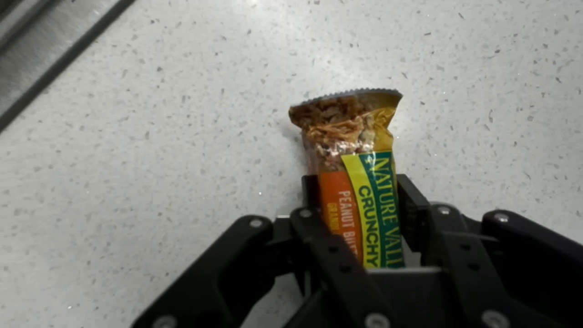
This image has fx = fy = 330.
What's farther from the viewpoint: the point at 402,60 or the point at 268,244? the point at 402,60
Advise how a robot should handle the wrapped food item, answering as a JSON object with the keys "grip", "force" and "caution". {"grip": "hold it across its narrow sides", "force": "gentle", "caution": "avoid squeezing hard, as the contents may crumble or the wrapper may tear"}
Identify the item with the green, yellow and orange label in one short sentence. It is a wrapped Nature Valley Crunchy granola bar with a peanut butter label.
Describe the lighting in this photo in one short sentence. The lighting is rather dim and uneven, with a soft bright patch on the pale surface near the top.
